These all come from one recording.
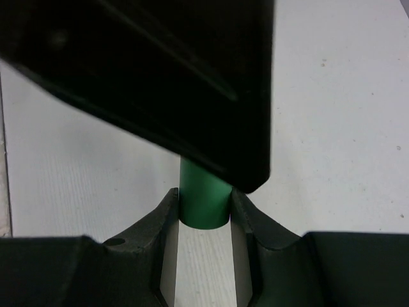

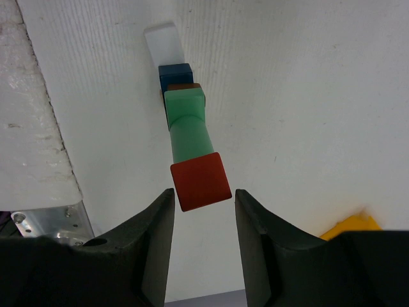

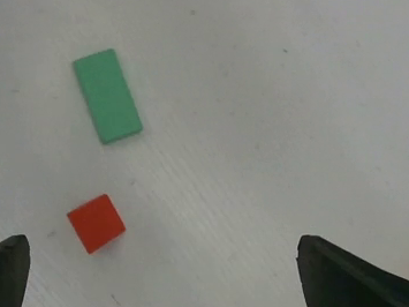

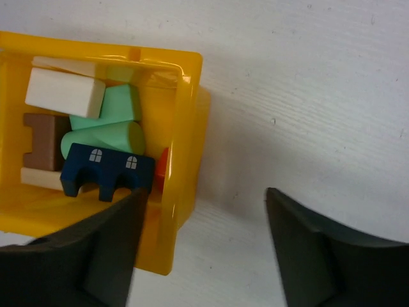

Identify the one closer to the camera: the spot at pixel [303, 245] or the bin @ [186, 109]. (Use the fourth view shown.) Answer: the spot at pixel [303, 245]
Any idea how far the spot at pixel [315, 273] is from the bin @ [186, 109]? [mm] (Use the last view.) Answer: 87 mm
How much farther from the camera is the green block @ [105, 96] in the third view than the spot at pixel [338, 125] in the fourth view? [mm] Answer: 124 mm
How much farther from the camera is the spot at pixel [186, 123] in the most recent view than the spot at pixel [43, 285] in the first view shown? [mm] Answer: 94 mm
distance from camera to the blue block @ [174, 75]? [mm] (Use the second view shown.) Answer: 221 mm
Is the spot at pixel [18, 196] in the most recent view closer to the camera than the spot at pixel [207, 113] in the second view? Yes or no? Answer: yes
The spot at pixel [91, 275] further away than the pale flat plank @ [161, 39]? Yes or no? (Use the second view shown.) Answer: no
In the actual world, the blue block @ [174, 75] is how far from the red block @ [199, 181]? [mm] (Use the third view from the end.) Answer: 120 mm
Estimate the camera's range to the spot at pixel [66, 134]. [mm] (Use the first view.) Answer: 290 mm
